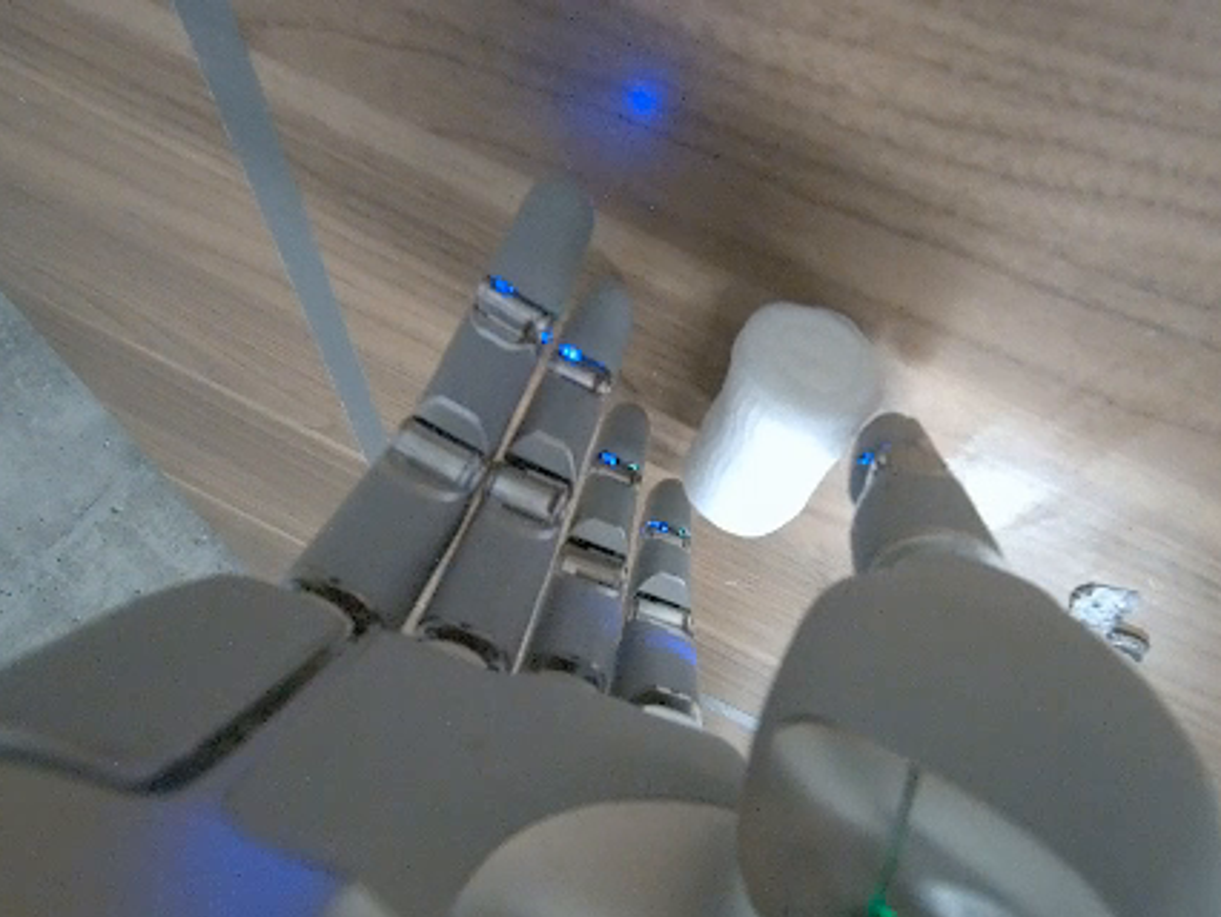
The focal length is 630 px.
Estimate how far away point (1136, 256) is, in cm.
11.3
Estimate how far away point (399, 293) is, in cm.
19.9
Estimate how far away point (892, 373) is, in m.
0.151
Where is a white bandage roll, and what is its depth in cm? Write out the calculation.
Position in the image: (801, 388)
Endpoints: (740, 534), (831, 314)
Apparent size = √((831 - 740)² + (534 - 314)²) = 238 px
Real size ≈ 5.3 cm
Depth = focal length × real size / apparent size = 630 × 5.3 / 238 = 14.0 cm
